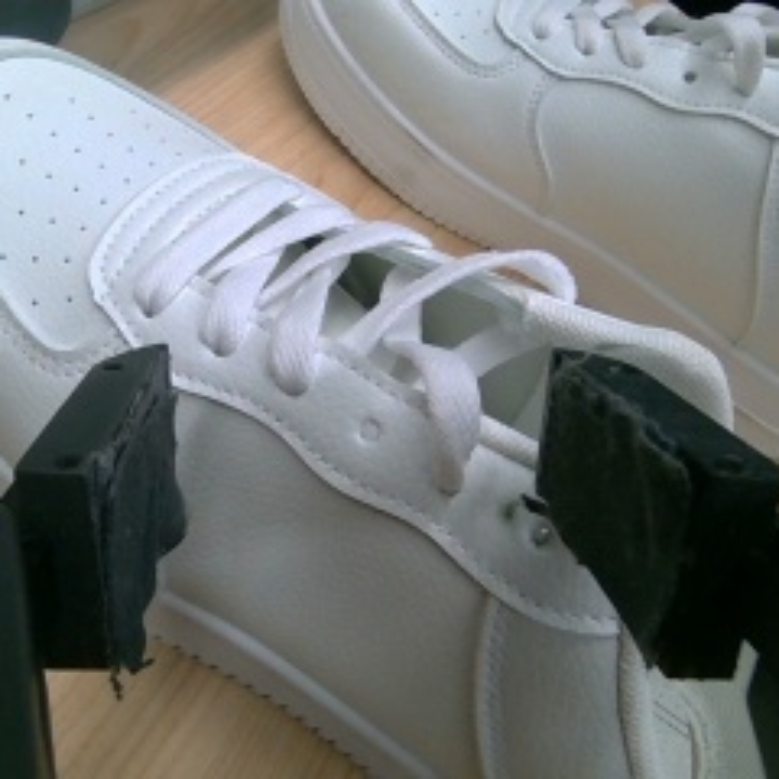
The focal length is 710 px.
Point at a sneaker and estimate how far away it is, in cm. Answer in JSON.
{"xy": [79, 235], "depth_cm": 14.6}
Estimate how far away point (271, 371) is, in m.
0.13
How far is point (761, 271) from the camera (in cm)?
21.4
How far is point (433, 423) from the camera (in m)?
0.11
